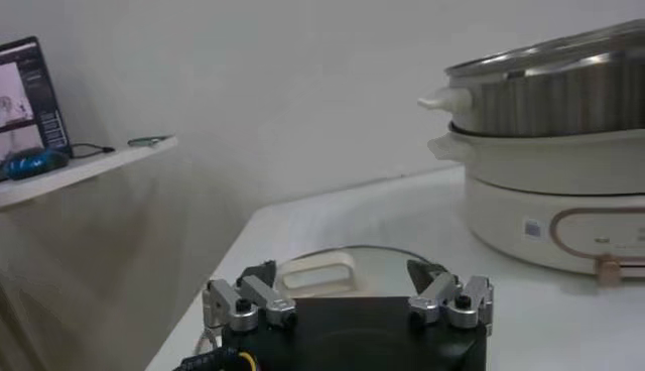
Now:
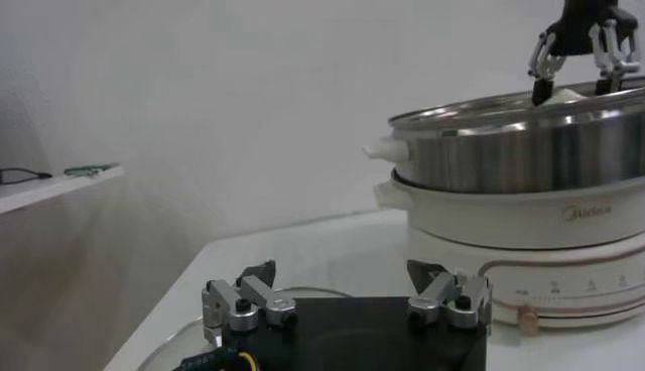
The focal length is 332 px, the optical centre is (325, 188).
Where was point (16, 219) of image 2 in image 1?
[88, 189]
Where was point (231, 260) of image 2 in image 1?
[283, 223]
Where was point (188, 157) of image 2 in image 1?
[236, 125]
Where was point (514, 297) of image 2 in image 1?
[592, 246]
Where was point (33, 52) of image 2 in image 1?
[90, 31]
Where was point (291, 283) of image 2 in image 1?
[345, 242]
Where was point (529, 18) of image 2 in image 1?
out of view
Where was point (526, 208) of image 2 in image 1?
[609, 149]
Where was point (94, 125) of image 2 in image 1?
[148, 98]
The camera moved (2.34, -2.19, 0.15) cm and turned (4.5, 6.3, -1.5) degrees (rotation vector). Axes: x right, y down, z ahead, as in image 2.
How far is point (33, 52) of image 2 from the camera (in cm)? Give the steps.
Same point in image 1: (90, 31)
Lens distortion: small
Without the rotation = (90, 31) rotated by (-4.5, -6.3, 1.5) degrees = (45, 43)
Parallax in x = 45 - 33 = 12 px
Pixels from centre = 45 - 325 = -280 px
Depth = (focal length * move right - pixels from centre * move ahead) / parallax = (332 * 2.34 - (-280) * 0.15) / 12 = (776.88 - (-42)) / 12 = 818.88 / 12 = 68.2 cm
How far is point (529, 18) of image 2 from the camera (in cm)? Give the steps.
Same point in image 1: out of view, so can't triangulate
Estimated depth ~ 67.0 cm
